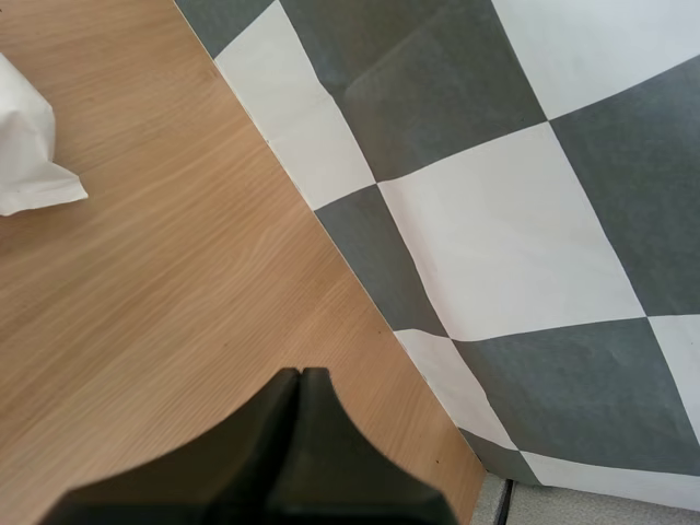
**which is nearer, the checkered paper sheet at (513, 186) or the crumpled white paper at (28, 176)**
Checking the checkered paper sheet at (513, 186) against the crumpled white paper at (28, 176), the one with less depth is the crumpled white paper.

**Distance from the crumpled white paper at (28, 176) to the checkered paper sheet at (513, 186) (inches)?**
In the real scene, the checkered paper sheet at (513, 186) and the crumpled white paper at (28, 176) are separated by 10.7 inches, point to point.

